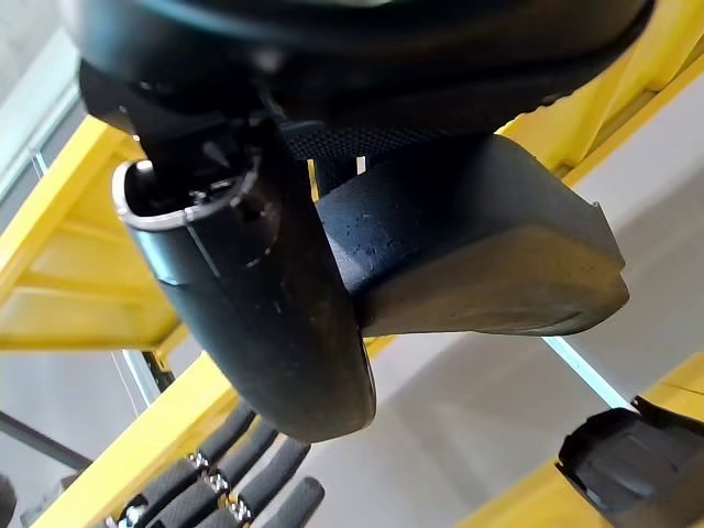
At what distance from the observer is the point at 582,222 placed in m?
0.102

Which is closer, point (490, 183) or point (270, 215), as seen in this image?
point (270, 215)

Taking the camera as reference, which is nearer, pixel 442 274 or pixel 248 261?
pixel 248 261

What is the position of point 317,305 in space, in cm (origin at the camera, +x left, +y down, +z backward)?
(0.8, 0.7, -7.3)

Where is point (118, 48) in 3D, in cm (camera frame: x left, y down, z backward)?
(3.0, -2.9, -4.2)

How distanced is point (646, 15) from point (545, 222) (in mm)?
48

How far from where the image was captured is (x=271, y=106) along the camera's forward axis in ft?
0.173

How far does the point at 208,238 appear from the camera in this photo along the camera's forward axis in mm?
57

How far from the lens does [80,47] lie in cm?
4.1

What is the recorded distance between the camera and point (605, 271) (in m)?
0.118

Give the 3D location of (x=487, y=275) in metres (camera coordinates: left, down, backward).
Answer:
(-0.036, 0.000, -0.088)

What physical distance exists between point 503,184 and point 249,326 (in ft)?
0.233

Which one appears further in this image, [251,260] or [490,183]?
[490,183]

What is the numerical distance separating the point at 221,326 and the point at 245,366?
1.4 centimetres

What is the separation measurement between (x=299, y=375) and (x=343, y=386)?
0.046 ft

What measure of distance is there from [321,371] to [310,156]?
0.050m

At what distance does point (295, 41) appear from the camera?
4.3cm

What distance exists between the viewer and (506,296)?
0.322 ft

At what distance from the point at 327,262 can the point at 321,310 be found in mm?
11

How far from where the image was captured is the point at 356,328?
0.087 meters

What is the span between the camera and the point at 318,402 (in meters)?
0.089
